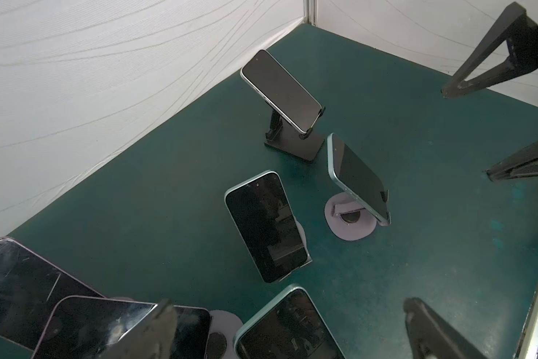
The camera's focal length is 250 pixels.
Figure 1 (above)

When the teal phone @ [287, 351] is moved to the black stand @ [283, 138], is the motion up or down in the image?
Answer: Up.
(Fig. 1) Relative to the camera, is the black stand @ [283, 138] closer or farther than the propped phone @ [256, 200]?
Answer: Farther.
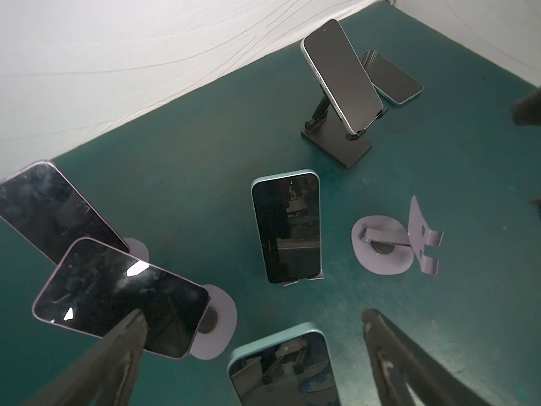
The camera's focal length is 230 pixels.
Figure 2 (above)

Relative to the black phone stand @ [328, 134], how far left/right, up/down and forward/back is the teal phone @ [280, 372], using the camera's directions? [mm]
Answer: Left: 121 mm, down: 221 mm and back: 266 mm.
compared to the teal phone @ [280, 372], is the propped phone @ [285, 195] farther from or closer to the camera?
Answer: Farther.
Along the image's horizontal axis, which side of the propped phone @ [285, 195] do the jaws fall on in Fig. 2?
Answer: Left.
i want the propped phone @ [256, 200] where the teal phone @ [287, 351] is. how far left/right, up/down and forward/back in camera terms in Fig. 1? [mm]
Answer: Right: 39 mm, down: 110 mm and back: 91 mm.
